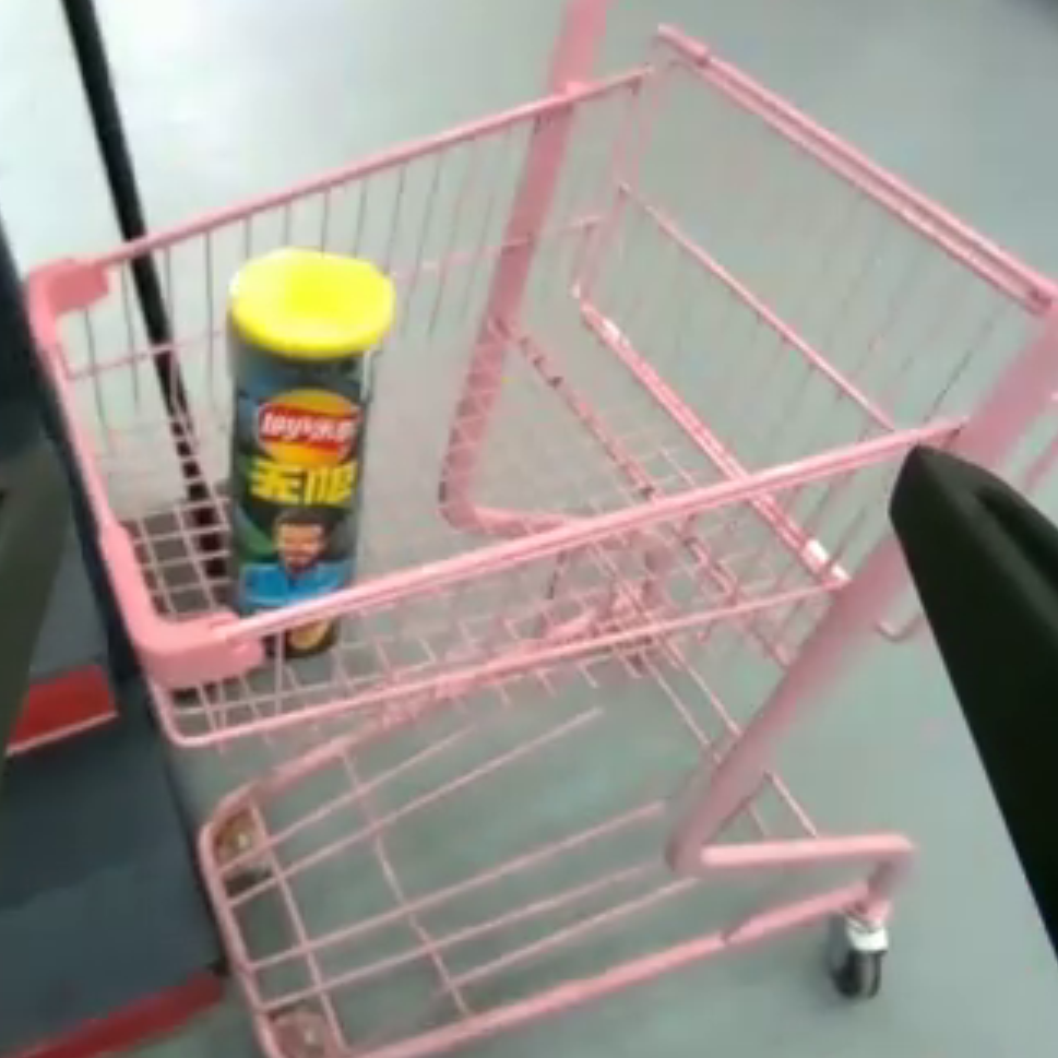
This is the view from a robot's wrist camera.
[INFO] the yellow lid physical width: 6.7 centimetres
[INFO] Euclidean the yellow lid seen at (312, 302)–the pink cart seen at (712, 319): 157.5 centimetres
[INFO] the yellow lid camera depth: 44.8 centimetres
